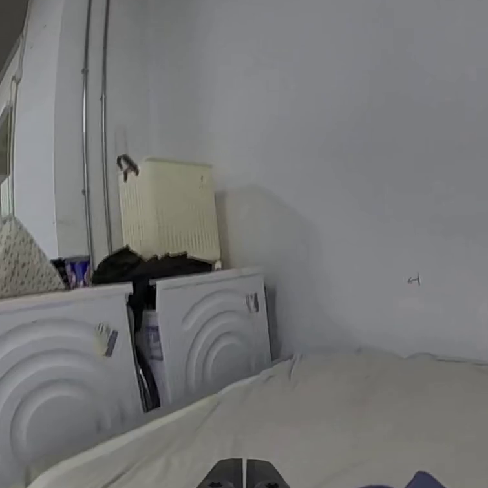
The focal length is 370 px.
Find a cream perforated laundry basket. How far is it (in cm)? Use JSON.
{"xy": [168, 199], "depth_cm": 144.8}
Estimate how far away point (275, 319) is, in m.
1.67
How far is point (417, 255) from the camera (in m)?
1.22
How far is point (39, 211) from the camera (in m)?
1.83
